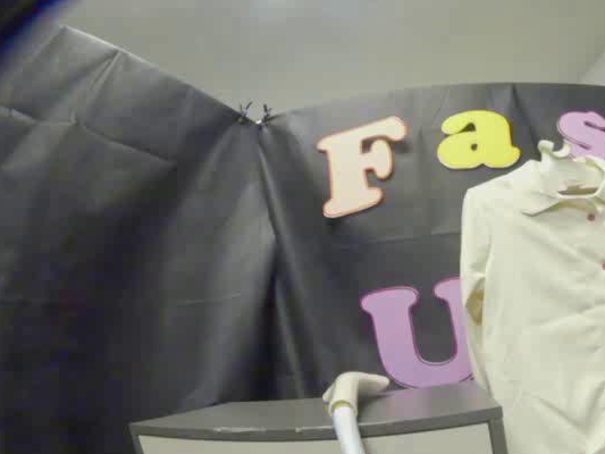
the depth at the point at (510, 115)?
Approx. 0.935 m
Can you measure the cream button-up shirt located at (590, 310) to the point at (510, 115)?
Approx. 0.773 m
Looking at this photo, is the point at (203, 177) or the cream button-up shirt located at (590, 310) farther from where the picture was taken?
The point at (203, 177)
Which one is closer to the lens, the point at (554, 139) or the point at (344, 119), in this image?
The point at (554, 139)
As seen in the photo, which lies farther from the camera: the point at (598, 405) or the point at (429, 372)?
The point at (429, 372)
how far away is the point at (344, 119) from the point at (203, 177)
Approx. 0.445 m
